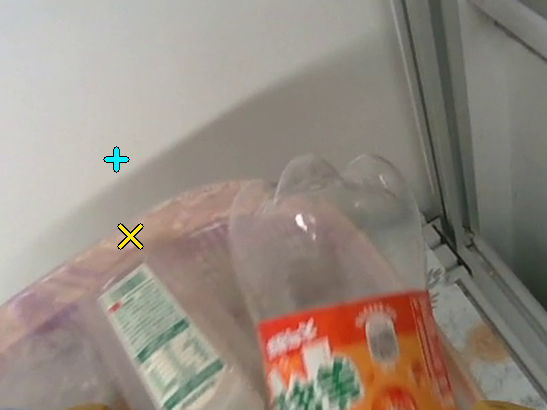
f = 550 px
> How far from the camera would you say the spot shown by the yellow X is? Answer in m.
0.280 m.
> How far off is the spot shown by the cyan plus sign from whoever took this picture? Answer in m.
0.415 m.
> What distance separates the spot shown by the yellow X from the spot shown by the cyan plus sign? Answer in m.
0.151 m.
